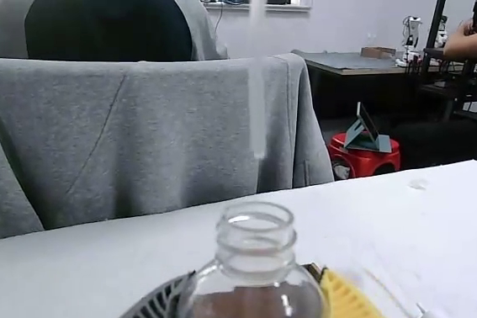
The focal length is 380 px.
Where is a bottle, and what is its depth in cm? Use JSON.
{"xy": [252, 311], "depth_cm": 9.9}
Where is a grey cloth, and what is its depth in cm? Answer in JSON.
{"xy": [78, 143], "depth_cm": 44.5}
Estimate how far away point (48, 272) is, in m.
0.414
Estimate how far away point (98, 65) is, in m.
0.423
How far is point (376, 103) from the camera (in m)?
1.842
